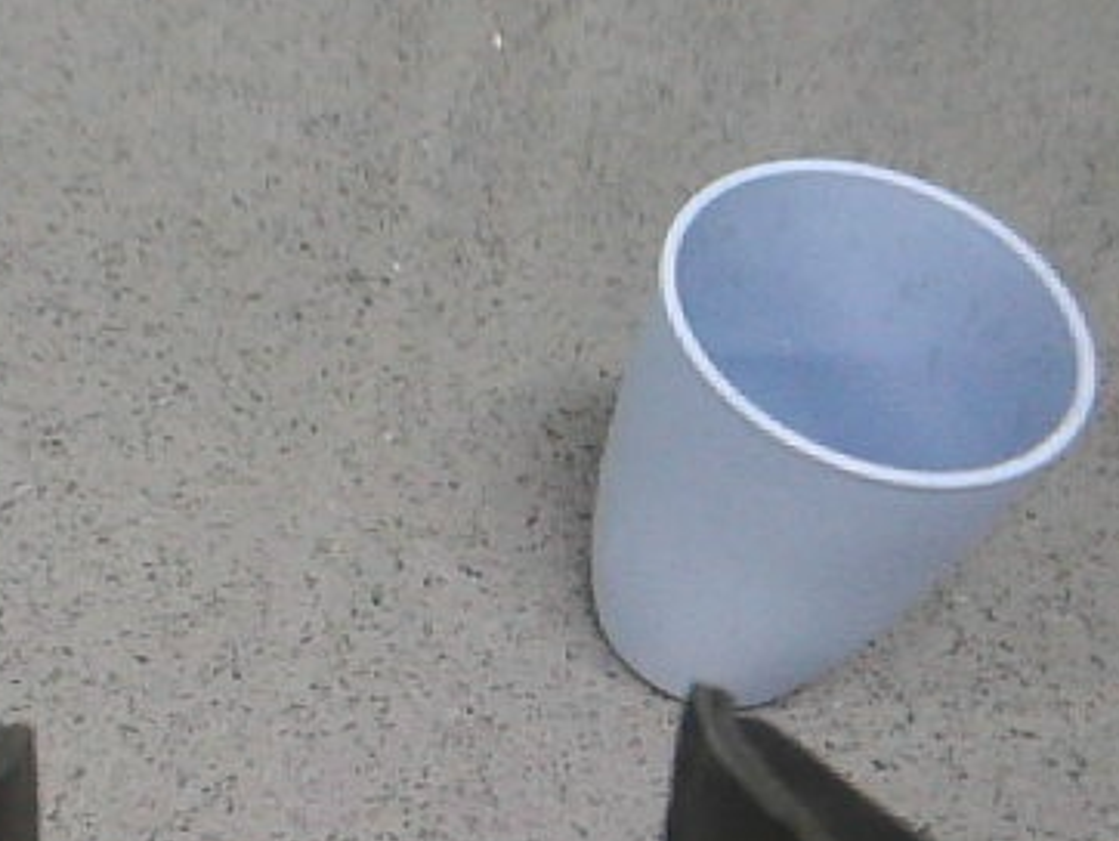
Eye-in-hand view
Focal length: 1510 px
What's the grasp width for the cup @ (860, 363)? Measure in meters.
0.072 m, roughly.
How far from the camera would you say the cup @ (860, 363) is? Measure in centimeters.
Around 32.4 cm.
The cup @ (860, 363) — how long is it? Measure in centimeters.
I'd put the cup @ (860, 363) at 11.3 cm.
